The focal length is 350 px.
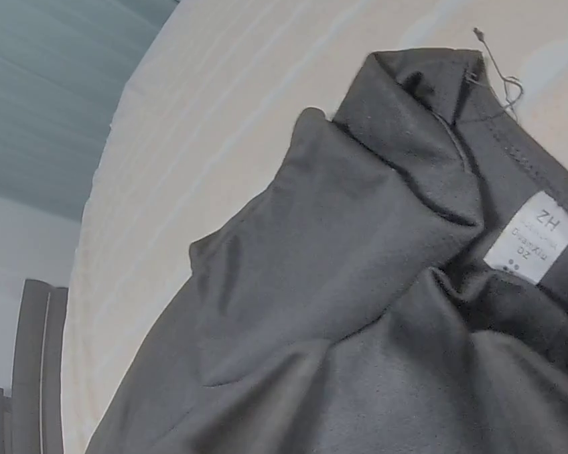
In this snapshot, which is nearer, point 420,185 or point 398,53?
point 420,185

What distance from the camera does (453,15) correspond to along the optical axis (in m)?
0.140

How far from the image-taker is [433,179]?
0.118m

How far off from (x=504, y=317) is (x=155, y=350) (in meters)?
0.279

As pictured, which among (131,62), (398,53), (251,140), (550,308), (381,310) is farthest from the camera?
(131,62)

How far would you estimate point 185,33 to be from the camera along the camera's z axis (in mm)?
678

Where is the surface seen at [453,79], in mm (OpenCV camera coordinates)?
(66, -59, 118)

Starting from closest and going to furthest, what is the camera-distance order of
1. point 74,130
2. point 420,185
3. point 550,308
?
point 550,308 < point 420,185 < point 74,130

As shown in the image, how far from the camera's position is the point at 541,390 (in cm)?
4.5

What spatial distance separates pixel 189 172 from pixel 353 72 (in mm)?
219

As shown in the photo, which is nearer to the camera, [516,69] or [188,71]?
[516,69]

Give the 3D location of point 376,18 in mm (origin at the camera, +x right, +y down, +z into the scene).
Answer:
(53, -132, 190)

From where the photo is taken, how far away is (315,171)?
170 mm

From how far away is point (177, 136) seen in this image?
1.414 feet

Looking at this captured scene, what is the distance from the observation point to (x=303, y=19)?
0.268 meters

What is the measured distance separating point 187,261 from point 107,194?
0.546m

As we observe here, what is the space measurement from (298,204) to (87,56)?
175.1 cm

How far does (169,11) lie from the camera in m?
1.351

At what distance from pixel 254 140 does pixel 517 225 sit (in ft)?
0.680

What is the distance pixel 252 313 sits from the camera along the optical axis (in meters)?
0.185

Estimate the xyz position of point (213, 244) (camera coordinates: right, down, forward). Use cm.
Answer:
(-4.3, 1.1, 22.0)

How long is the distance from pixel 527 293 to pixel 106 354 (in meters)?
0.513

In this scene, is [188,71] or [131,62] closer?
[188,71]
